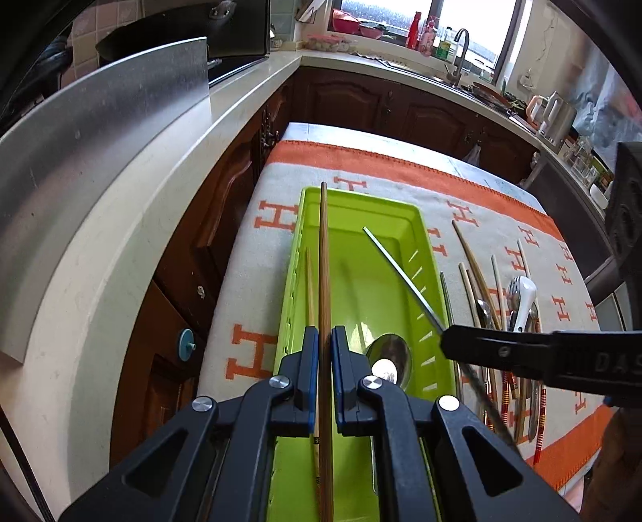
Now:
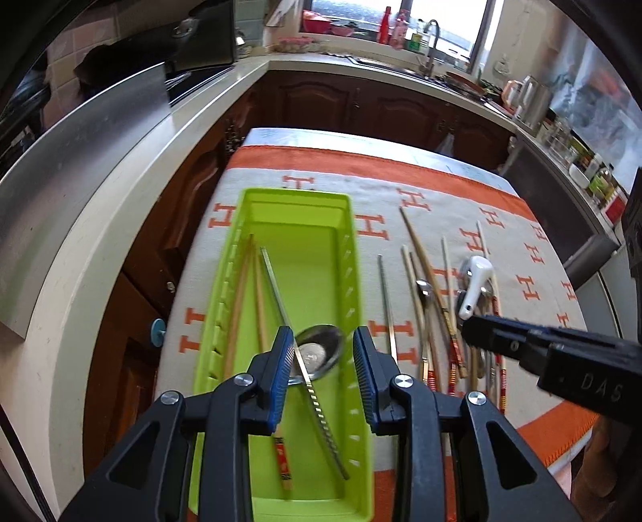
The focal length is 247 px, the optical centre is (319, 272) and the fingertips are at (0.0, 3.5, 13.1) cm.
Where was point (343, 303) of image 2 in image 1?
[415, 324]
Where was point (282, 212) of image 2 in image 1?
[342, 217]
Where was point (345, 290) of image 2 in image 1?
[419, 310]
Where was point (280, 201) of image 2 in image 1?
[343, 205]
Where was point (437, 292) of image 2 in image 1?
[494, 313]
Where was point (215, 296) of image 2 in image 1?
[285, 316]
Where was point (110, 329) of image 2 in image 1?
[136, 346]
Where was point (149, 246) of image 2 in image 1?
[183, 244]
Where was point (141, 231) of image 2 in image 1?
[178, 226]
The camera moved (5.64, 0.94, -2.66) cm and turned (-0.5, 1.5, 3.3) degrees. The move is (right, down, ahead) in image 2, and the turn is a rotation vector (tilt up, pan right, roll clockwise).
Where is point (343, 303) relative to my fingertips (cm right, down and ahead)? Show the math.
Match in image 1: (415, 324)
Lens distortion: too large to triangulate
Estimated depth ≈ 22.6 cm
Right of the camera = (x - centre x) × depth / focal length = (343 - 319) × 22.6 / 247 = 2.2 cm
Down from the camera = (y - centre y) × depth / focal length = (303 - 272) × 22.6 / 247 = 2.8 cm
Offset = (right, down, depth) - fingertips = (2.2, 2.8, 22.6) - (0.0, 3.5, 13.1) = (2.2, -0.7, 9.5) cm
Would the fingertips close on that exact spot? no
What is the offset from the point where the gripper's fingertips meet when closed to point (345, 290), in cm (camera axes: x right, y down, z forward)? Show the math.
Match in image 1: (419, 310)
Lens distortion: too large to triangulate
Estimated depth ≈ 22.8 cm
Right of the camera = (x - centre x) × depth / focal length = (345 - 319) × 22.8 / 247 = 2.4 cm
Down from the camera = (y - centre y) × depth / focal length = (290 - 272) × 22.8 / 247 = 1.7 cm
Offset = (right, down, depth) - fingertips = (2.4, 1.7, 22.8) - (0.0, 3.5, 13.1) = (2.4, -1.8, 9.7) cm
Would the fingertips close on that exact spot? no
